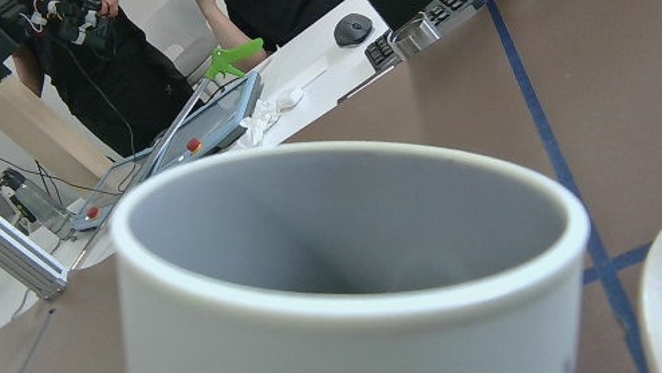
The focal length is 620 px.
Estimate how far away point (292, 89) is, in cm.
122.4
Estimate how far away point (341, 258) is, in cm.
15.4
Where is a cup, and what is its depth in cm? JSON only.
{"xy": [330, 285], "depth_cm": 15.7}
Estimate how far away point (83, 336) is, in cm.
83.0
